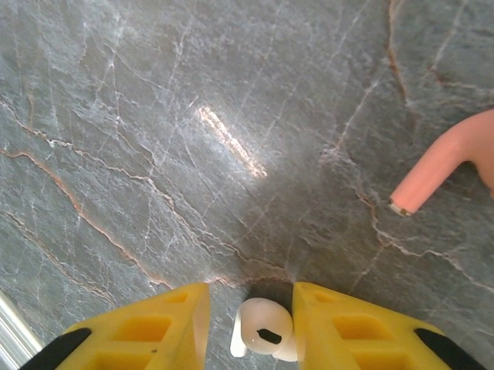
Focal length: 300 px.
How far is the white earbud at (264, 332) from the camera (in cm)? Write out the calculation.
True size ≈ 1.5 cm
Edge pixels: (263, 353), (267, 299)
Size in the image = √((267 − 263)² + (353 − 299)²) = 54 px
Distance from the camera = focal length × true size ÷ size in the image = 300 × 1.5 ÷ 54 = 8.3 cm
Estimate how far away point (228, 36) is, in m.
0.08
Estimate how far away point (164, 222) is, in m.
0.11
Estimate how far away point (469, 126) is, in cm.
5.8
